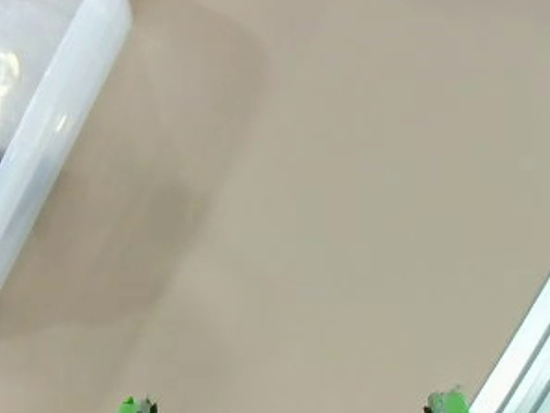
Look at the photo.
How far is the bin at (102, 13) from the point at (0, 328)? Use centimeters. 24.6 cm.
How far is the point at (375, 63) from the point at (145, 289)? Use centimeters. 22.9 cm.
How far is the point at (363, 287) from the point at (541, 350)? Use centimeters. 24.5 cm.
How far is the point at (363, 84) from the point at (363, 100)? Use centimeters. 1.2 cm.
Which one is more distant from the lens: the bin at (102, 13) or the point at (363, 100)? The point at (363, 100).
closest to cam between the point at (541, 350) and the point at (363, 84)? The point at (363, 84).
